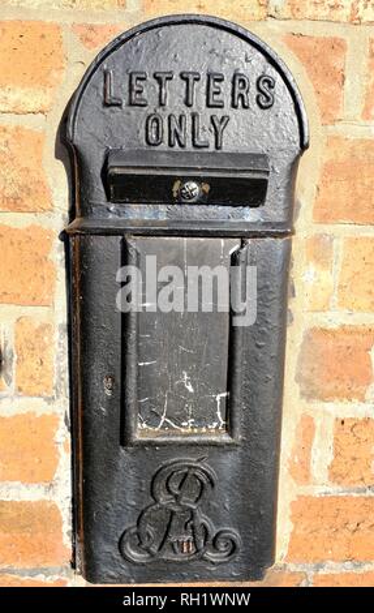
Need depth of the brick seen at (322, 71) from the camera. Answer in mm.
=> 790 mm.
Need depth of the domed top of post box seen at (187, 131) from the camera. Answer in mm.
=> 765 mm.
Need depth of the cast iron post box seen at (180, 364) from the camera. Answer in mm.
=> 793 mm.
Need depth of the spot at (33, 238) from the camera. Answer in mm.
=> 816 mm.
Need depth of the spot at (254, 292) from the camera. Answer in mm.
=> 790 mm.
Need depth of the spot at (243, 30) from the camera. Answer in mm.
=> 758 mm.
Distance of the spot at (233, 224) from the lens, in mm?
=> Roughly 772 mm.
